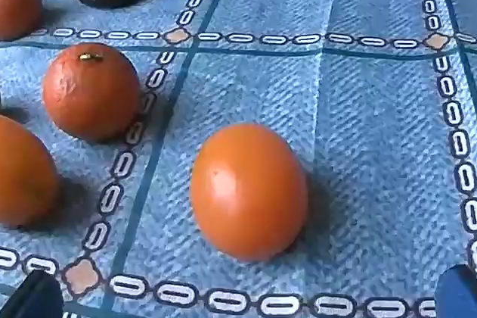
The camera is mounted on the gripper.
In this picture, how far from the camera is the firm orange near (246, 184) in millimetres? Reply in plain English.

Judging by eye, the firm orange near (246, 184) is 127 millimeters from the camera.

Set the gripper width for the firm orange near (246, 184): how wide is it in millimetres? Reply in plain English.

The firm orange near (246, 184) measures 34 millimeters across.

